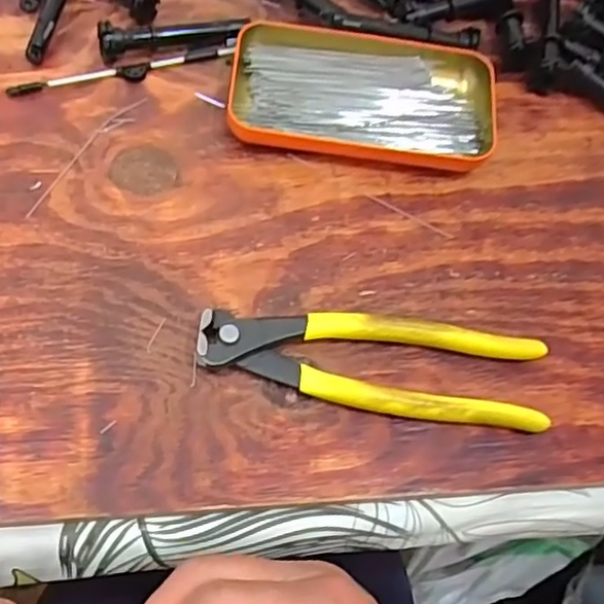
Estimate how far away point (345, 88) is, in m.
0.36
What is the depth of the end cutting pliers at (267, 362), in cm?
31.2
